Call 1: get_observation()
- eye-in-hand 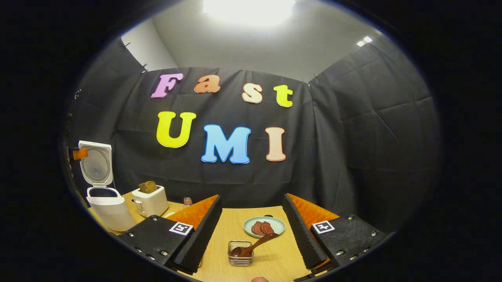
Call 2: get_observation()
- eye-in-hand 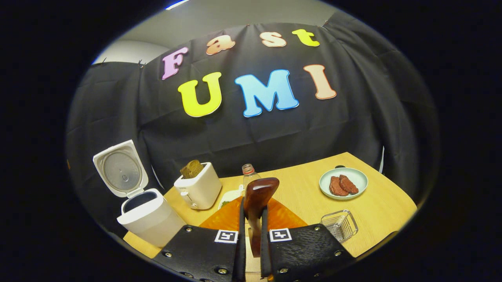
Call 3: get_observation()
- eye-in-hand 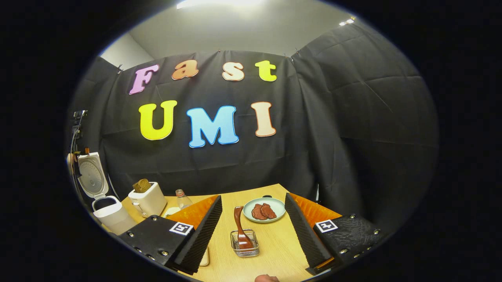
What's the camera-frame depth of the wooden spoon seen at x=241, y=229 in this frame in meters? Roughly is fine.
0.28
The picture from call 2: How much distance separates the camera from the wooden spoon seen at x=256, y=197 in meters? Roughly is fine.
0.09
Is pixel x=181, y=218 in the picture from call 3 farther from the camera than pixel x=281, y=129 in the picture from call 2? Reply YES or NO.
NO.
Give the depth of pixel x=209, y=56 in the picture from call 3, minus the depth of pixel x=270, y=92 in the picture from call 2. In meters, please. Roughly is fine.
0.14
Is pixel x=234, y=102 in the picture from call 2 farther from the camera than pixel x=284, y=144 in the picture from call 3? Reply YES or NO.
NO.
